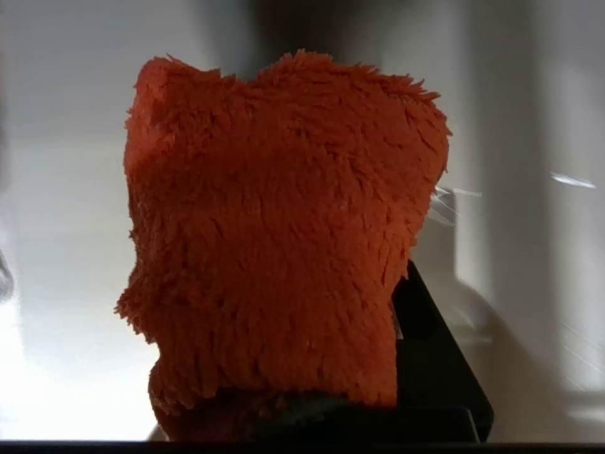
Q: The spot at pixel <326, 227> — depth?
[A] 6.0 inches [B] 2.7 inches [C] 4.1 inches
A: B
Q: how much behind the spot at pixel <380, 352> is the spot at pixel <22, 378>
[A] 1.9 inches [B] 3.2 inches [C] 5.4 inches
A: C
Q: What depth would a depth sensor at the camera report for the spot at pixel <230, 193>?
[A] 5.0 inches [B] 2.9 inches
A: B
